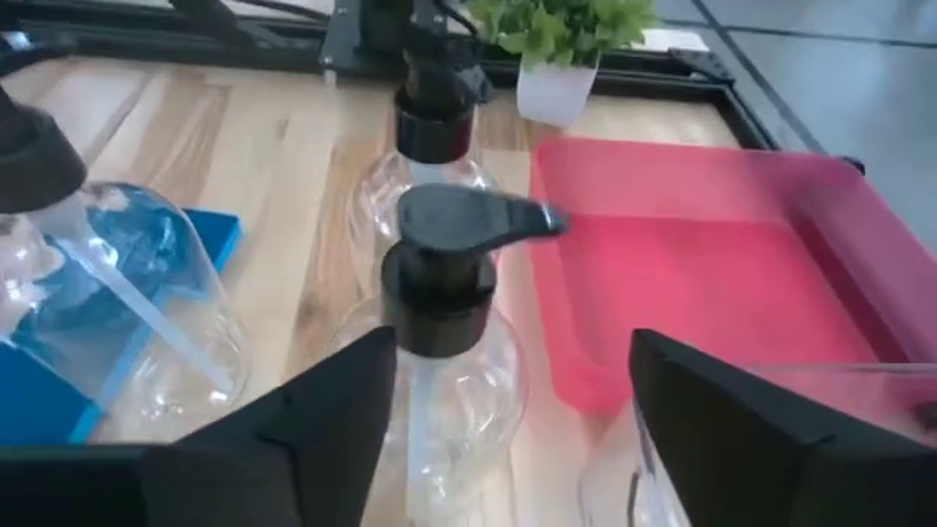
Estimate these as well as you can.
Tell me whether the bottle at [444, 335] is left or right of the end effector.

Left

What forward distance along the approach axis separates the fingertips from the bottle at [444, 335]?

2.5 cm

